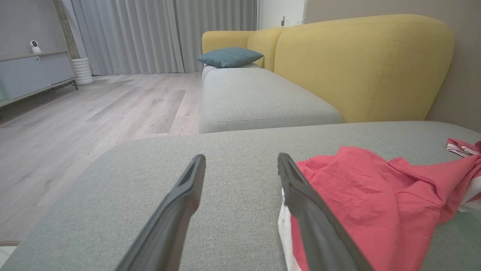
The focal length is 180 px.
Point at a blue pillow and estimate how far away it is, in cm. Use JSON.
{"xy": [234, 57], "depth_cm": 163.7}
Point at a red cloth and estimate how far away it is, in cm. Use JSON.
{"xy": [391, 198], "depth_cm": 19.8}
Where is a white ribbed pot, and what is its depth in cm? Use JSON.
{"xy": [80, 63], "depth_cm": 252.7}
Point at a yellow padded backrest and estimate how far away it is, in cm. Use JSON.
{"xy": [369, 62], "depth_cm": 62.7}
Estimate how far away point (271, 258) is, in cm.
20.4
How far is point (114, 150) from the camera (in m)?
0.433
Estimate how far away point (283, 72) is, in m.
1.401
